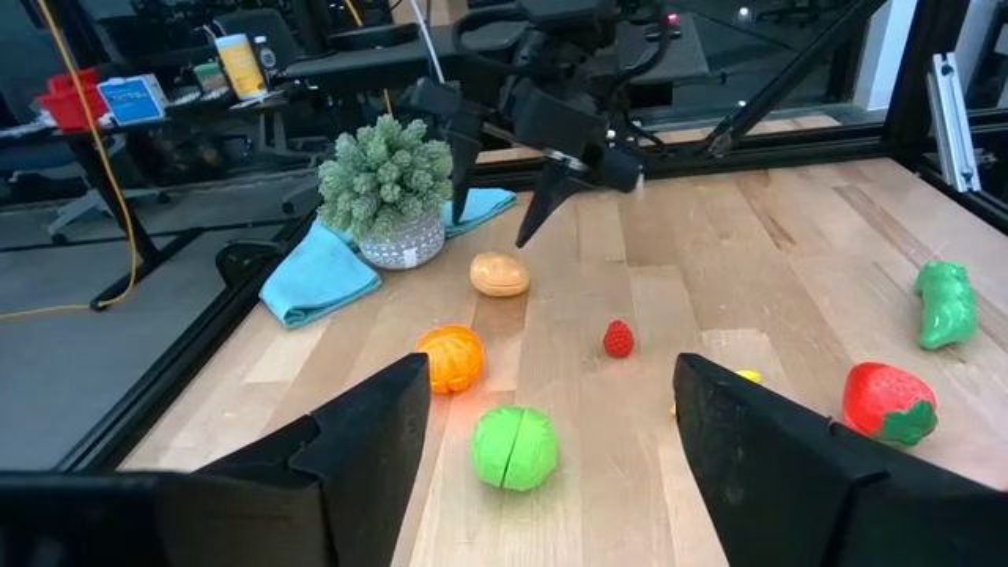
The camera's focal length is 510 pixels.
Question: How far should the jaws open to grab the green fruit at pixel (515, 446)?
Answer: 5.0 centimeters

